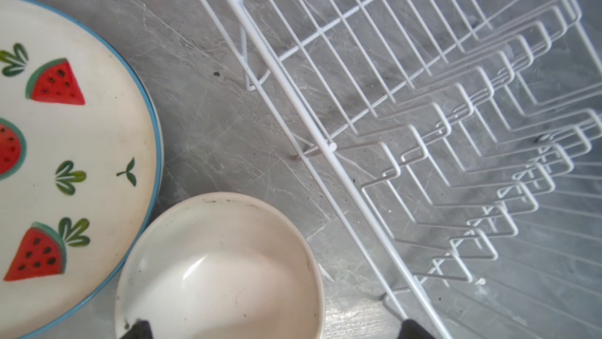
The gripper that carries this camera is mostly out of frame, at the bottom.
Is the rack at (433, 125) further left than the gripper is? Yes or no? no
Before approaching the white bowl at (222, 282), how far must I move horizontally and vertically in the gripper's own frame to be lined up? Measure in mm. 39 mm to the left, then 52 mm down
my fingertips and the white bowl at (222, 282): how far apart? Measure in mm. 102 mm
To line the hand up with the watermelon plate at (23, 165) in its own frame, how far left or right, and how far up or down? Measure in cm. 16.4 cm to the left, then 2.7 cm up
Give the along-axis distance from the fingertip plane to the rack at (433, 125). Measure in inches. 8.3 in
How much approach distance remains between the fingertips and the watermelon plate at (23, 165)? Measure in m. 0.096 m
